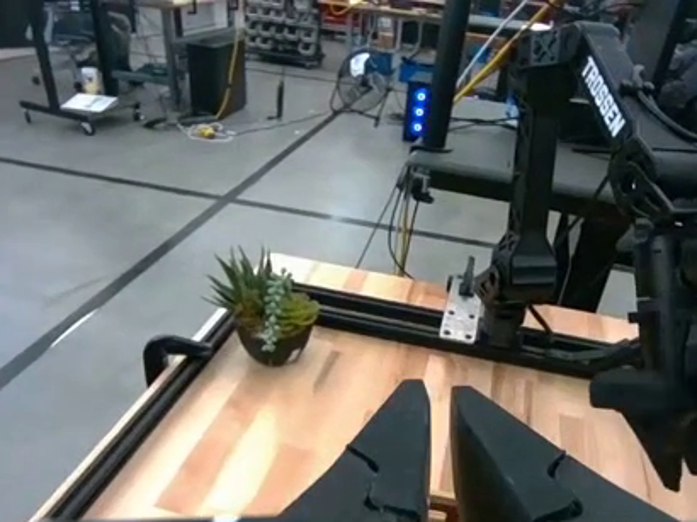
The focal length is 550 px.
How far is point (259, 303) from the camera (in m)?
0.67
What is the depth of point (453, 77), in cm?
101.6
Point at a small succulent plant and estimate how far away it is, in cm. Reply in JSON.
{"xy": [276, 312], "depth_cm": 67.4}
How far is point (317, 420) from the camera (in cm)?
63.9
